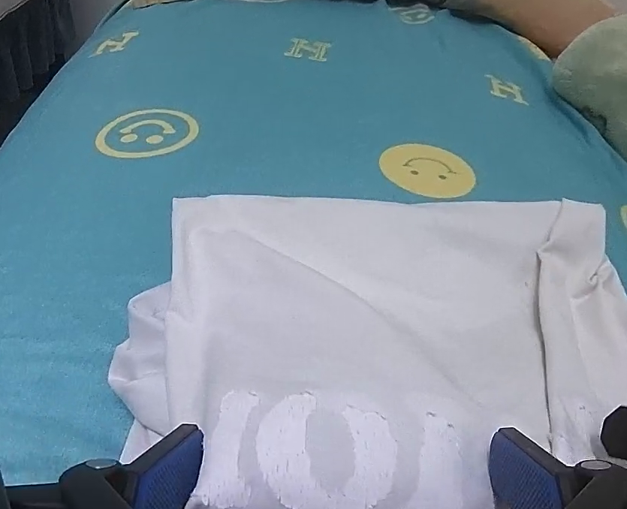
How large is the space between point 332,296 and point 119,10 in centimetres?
60.5

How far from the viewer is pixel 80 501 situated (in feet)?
0.265

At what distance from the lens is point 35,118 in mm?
423

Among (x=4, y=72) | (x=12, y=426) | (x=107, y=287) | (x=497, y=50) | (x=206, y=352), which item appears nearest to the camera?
(x=206, y=352)

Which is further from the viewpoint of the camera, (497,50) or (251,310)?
(497,50)

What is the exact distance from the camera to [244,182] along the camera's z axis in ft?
1.161

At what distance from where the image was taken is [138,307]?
0.776ft

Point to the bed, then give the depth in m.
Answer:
(29, 245), 0.300 m

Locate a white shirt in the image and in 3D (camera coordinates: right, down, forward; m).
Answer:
(345, 305), at (0.012, 0.019, 0.206)

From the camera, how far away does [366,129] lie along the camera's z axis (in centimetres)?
41.7

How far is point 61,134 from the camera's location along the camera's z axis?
392mm

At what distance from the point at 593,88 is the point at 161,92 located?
0.385 metres

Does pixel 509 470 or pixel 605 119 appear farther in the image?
pixel 605 119

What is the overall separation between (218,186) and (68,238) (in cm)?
9.9

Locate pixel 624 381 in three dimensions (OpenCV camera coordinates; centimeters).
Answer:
(13.0, 5.2, 20.4)

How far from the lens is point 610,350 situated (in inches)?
8.51

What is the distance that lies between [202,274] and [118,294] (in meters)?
0.082

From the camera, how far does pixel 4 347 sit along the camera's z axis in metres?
0.245

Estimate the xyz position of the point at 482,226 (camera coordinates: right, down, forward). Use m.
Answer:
(0.083, -0.015, 0.269)
